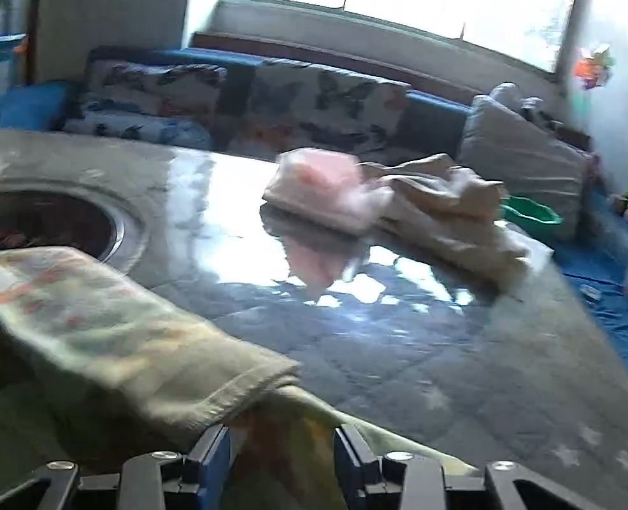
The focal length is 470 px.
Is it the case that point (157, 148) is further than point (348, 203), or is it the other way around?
point (157, 148)

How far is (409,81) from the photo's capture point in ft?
7.455

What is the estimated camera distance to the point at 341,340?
32.6 centimetres

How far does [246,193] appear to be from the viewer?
545 mm

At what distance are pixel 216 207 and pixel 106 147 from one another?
0.256 meters

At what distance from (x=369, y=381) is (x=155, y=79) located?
1.829m

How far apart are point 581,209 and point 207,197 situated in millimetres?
1857

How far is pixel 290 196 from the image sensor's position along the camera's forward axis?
0.498 metres

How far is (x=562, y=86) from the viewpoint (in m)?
2.524

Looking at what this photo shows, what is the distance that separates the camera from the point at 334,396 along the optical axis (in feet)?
0.897

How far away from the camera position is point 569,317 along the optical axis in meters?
0.444

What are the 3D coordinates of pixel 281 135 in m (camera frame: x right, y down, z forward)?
(-0.123, -0.479, 1.846)

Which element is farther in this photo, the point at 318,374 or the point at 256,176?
the point at 256,176

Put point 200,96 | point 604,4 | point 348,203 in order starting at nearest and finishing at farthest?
point 348,203
point 200,96
point 604,4

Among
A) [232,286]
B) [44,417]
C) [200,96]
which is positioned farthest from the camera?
[200,96]

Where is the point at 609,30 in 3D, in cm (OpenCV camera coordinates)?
(162.1, -128.5, 201.5)

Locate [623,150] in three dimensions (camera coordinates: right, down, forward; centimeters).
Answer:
(148.5, -55.1, 188.8)

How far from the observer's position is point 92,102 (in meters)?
1.744

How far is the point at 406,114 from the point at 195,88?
86.9 centimetres

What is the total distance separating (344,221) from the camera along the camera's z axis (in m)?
0.477

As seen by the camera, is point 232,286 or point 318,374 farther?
point 232,286

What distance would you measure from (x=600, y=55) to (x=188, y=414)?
238.3 centimetres

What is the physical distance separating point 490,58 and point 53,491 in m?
2.929
